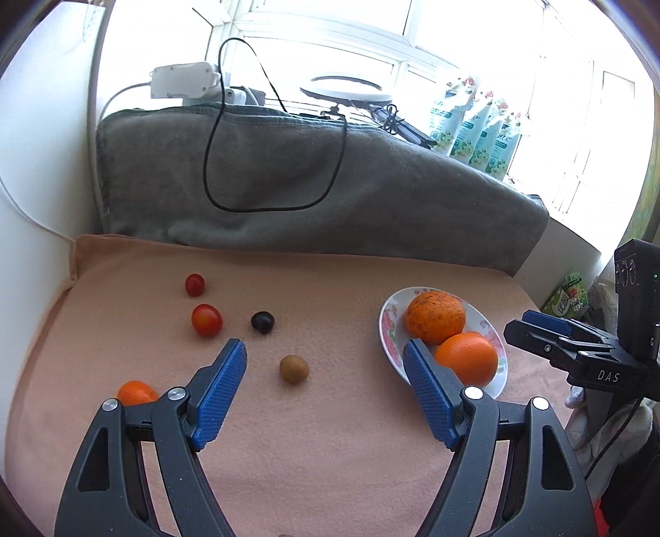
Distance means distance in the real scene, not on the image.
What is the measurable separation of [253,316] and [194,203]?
0.170 meters

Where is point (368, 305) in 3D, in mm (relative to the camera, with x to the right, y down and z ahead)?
(57, 40, 324)

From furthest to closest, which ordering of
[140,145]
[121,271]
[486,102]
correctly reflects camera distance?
[486,102] → [121,271] → [140,145]

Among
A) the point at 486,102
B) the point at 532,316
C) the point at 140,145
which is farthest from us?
the point at 486,102

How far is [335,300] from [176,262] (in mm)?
220

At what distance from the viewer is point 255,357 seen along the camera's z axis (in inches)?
9.20

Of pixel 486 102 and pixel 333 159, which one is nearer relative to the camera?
pixel 333 159

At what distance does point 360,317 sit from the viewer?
0.998ft

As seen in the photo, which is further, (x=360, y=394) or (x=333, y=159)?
(x=333, y=159)

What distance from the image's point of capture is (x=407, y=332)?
0.945 ft

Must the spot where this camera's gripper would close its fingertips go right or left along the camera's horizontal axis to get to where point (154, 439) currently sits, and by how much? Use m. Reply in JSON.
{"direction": "left", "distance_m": 0.047}

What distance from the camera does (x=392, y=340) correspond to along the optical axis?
260mm

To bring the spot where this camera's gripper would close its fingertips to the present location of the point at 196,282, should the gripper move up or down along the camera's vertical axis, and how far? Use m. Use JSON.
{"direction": "up", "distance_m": 0.025}

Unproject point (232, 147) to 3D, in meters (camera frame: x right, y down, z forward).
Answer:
(-0.104, -0.142, 0.246)

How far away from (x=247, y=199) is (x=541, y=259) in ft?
2.357

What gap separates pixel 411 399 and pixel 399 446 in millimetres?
55

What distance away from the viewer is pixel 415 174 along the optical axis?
0.998 feet

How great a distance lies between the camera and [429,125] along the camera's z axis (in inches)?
18.45

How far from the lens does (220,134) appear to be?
233mm

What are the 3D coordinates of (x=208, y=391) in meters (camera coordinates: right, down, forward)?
(-0.040, 0.040, 0.074)

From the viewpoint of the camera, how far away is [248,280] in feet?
1.027

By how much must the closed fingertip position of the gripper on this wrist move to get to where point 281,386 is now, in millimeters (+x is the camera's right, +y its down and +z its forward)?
(-40, 68, 84)

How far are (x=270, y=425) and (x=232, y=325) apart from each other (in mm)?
116

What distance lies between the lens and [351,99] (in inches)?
17.84

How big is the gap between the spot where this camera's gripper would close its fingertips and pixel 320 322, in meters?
0.156

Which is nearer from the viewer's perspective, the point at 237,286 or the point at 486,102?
the point at 237,286

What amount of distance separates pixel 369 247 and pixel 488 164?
0.456 meters
